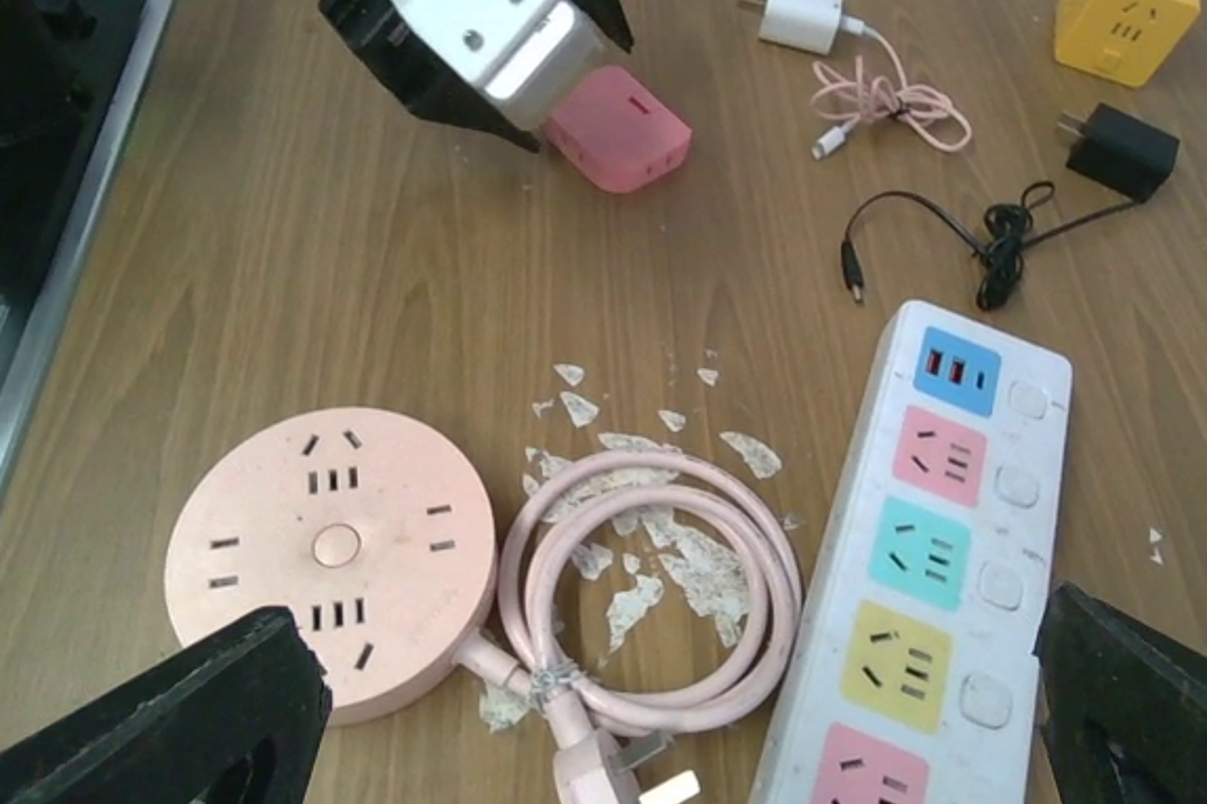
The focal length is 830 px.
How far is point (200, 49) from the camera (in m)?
0.41
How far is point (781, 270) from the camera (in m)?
0.39
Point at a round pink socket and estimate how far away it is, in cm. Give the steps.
Position in the image: (343, 516)
Edges: (204, 479), (473, 627)
Size in the image = sqrt((473 - 204)**2 + (627 - 479)**2) = 307 px
Real size ~ 10.2 cm
Depth = focal length * real size / size in the image = 830 * 10.2 / 307 = 27.6 cm
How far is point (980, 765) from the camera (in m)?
0.26
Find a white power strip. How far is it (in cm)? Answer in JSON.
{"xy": [898, 741], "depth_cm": 25.8}
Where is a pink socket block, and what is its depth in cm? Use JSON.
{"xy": [615, 131], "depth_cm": 39.8}
